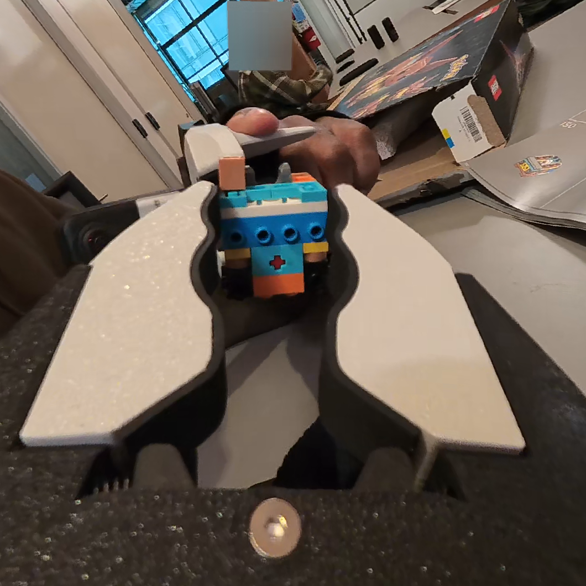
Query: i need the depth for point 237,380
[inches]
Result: It's roughly 15 in from the lens.
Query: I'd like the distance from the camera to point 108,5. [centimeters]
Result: Somewhere near 355 cm.
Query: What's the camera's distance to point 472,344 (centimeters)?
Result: The depth is 8 cm.
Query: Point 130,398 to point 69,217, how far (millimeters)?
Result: ~215 mm
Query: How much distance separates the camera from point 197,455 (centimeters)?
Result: Estimated at 33 cm.
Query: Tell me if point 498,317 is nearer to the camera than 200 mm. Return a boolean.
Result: True
